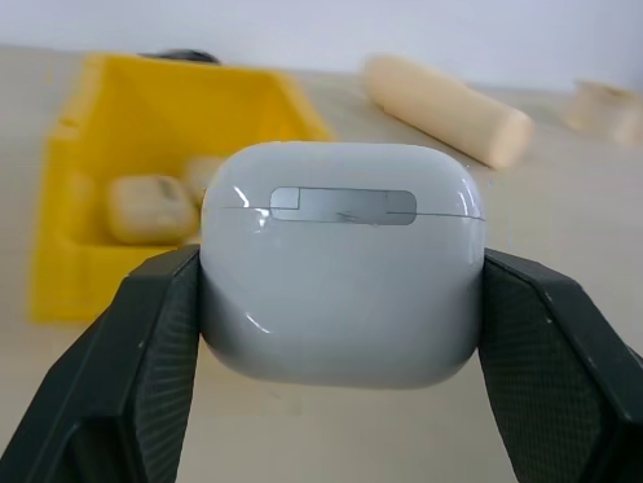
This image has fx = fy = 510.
how far away is the bin located at 67,242 from the camera in this shot 185 mm.
Would you say the surface at 268,275 or the surface at 133,95 is farther from the camera? The surface at 133,95.
How far is the surface at 617,145 from me, looking through this camera? 649 mm.
how far is it the bin located at 67,242 to the case located at 342,262 139 mm.
The case located at 342,262 or the surface at 401,70, which one's closer? The case located at 342,262.
Work out how far the surface at 448,167 is from the camera's viewpoint. 91 mm.
i need the depth for the surface at 501,272 88 mm.
I'd like the distance from the camera to the surface at 387,257. 87 mm.
